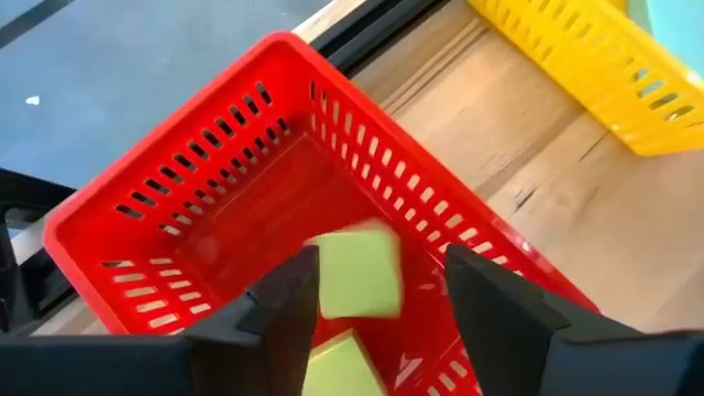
In its own frame, the gripper should go toward the light yellow-green block at x=354, y=274 by 1.0 cm to the left and 1.1 cm down.
The red bin at x=165, y=220 sits 10.4 cm from the gripper's fingertips.
